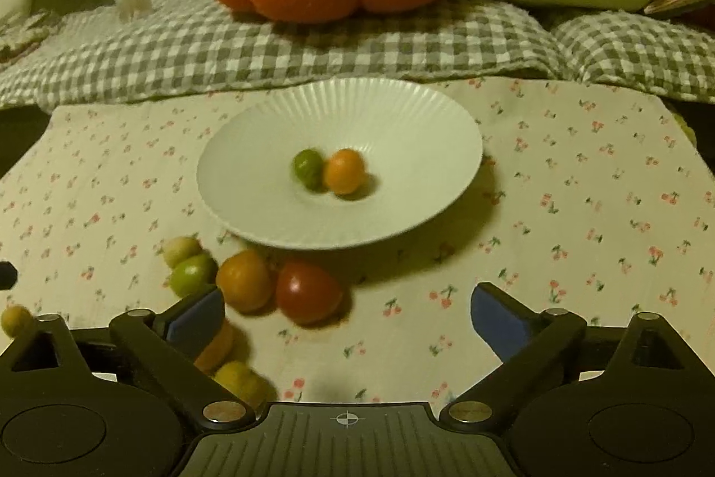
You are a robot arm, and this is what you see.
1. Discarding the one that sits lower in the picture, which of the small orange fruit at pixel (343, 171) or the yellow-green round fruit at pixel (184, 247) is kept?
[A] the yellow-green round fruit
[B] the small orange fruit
B
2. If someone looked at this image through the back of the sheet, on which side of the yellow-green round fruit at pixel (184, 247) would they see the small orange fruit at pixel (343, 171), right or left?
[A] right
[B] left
B
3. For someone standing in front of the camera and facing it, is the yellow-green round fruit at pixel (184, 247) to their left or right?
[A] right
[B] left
A
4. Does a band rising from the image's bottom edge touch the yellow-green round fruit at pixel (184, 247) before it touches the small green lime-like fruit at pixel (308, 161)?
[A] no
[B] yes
B
